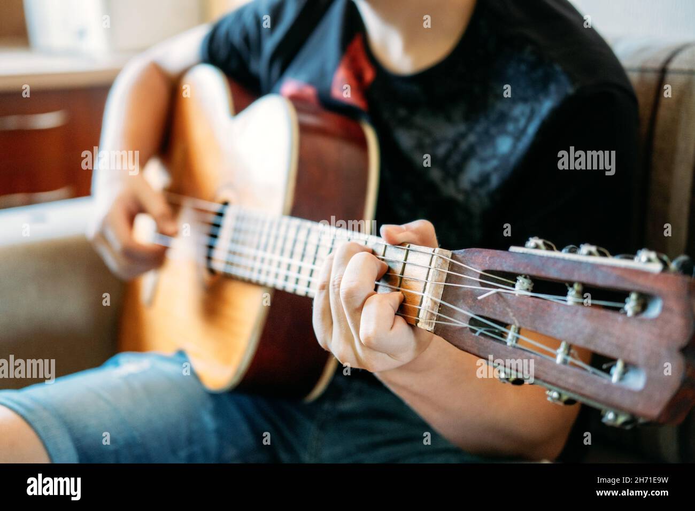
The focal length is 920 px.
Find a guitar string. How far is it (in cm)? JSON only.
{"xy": [411, 263], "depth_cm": 62.0}
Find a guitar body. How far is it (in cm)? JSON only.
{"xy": [263, 182], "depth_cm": 85.9}
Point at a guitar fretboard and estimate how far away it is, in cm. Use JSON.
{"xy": [307, 255], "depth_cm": 75.0}
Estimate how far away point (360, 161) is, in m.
0.83
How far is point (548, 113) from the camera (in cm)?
73.8
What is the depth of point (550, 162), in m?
0.75
